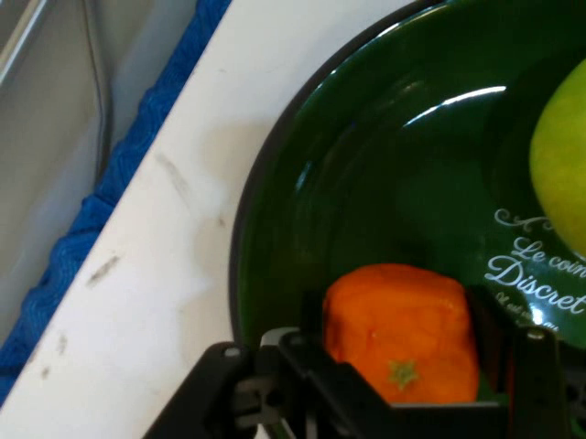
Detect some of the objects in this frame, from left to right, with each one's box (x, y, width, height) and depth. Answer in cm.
- blue cloth: [0, 0, 231, 406], 48.9 cm
- dark green plate: [230, 0, 356, 348], 22.8 cm
- yellow-green fruit: [530, 60, 56, 195], 17.3 cm

